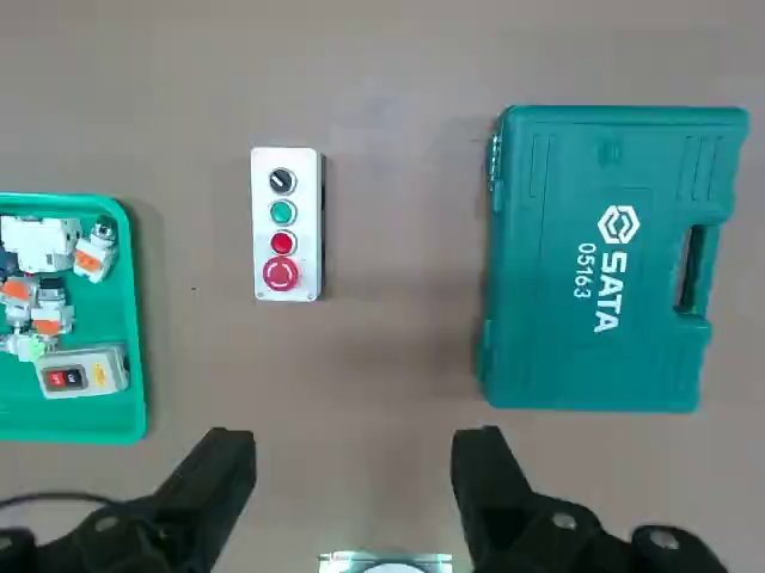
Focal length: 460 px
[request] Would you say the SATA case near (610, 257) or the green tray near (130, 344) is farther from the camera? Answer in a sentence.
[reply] Between the SATA case near (610, 257) and the green tray near (130, 344), the greater distance from the camera belongs to the green tray.
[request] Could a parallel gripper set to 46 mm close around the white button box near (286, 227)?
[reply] No.
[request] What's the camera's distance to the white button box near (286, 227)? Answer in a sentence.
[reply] The white button box near (286, 227) is at a depth of 50.8 cm.
